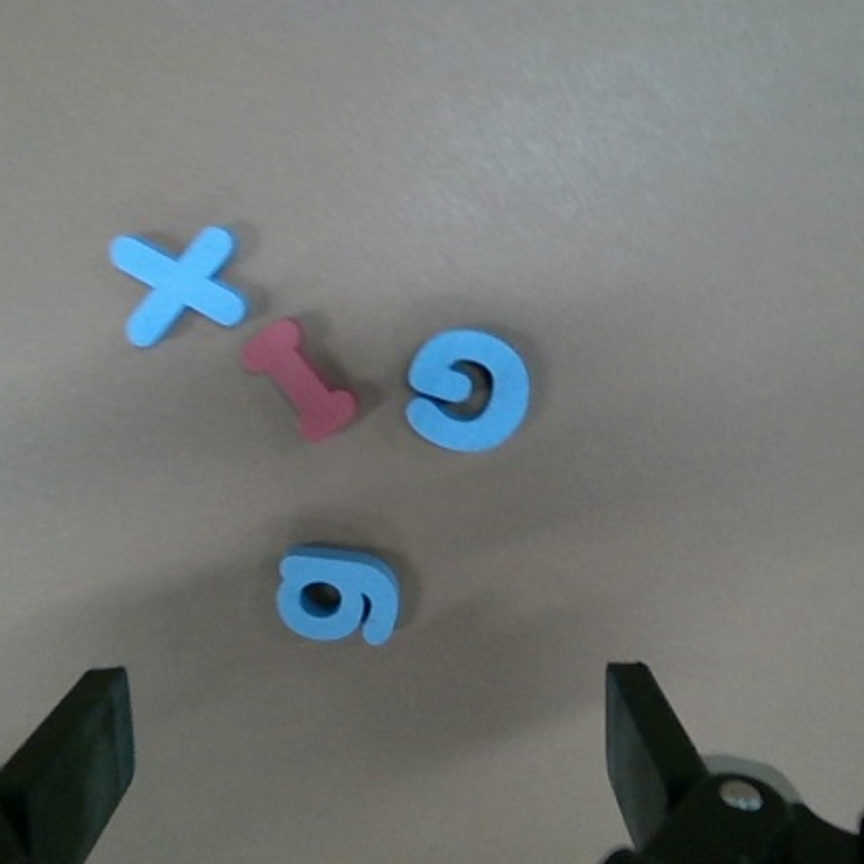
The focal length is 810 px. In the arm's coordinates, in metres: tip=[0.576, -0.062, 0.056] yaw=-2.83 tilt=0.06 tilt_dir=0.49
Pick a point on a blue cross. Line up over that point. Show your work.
Blue cross: pixel (184, 282)
Where the gripper would land: (391, 583)
Offset right in the picture: about -0.050 m
Offset up in the picture: about 0.081 m
Picture right, in the arm's axes = (cos(yaw), sin(yaw)) = (cos(-2.83), sin(-2.83)) = (-0.952, -0.307)
Picture up, in the arm's axes = (-sin(yaw), cos(yaw)) = (0.307, -0.952)
Move = offset right * picture right + offset up * picture up = -0.050 * (-0.952, -0.307) + 0.081 * (0.307, -0.952) = (0.072, -0.062) m
Goal = tip + move = (0.576, -0.062) + (0.072, -0.062) = (0.648, -0.124) m
Length of the move = sqrt(0.072^2 + (-0.062)^2) = 0.095 m
Lined up before the move (within 0.02 m)? 0.095 >= 0.02, so no
